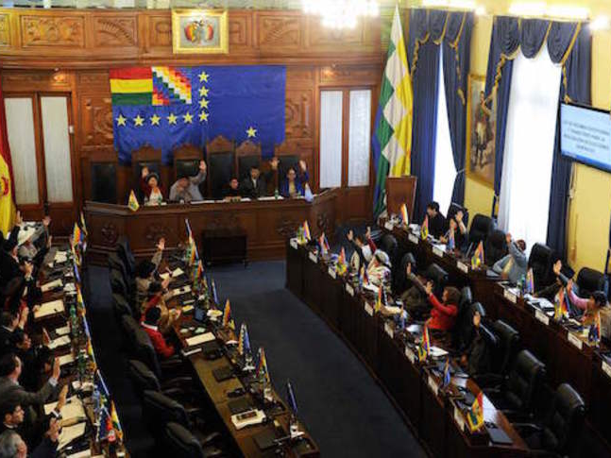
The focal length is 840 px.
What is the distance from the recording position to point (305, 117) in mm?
16345

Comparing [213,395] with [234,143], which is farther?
[234,143]

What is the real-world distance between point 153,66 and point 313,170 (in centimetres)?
370

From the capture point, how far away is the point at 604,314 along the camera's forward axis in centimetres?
920

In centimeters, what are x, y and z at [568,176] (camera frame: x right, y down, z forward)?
(364, -73, 1157)

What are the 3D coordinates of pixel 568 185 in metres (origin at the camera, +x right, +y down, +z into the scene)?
(3.66, -0.60, 11.59)

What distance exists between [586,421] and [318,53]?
359 inches

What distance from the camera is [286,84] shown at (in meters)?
16.0

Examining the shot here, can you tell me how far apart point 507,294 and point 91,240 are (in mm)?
7575

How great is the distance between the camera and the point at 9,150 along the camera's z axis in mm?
15048

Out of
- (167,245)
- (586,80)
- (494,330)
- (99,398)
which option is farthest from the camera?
(167,245)

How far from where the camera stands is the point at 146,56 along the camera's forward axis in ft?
49.0

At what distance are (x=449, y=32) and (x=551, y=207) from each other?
414 cm

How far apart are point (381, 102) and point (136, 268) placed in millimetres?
6901

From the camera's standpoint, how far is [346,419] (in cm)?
951

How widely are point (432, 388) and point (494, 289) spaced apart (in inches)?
117

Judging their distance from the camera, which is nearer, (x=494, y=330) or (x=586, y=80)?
(x=494, y=330)

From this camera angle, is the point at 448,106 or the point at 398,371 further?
the point at 448,106

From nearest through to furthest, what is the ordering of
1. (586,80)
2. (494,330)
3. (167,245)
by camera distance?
1. (494,330)
2. (586,80)
3. (167,245)

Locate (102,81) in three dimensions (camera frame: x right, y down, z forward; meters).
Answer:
(-3.66, -2.66, 15.16)

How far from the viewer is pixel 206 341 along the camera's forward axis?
9584 mm

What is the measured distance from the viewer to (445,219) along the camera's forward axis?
13.6 m

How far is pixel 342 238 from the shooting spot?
53.4 feet
